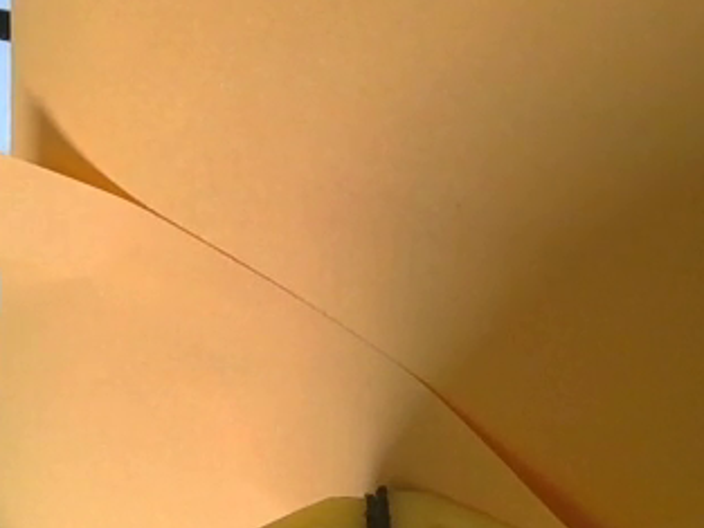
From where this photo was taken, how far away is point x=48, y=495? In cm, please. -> 14.1 centimeters.
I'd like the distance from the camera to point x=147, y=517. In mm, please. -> 124 millimeters.
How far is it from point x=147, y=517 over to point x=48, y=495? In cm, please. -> 2.6 centimeters.
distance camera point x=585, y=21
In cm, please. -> 6.4 centimeters.
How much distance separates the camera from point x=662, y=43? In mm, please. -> 62 millimeters.
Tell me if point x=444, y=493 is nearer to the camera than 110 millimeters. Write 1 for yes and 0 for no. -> 1
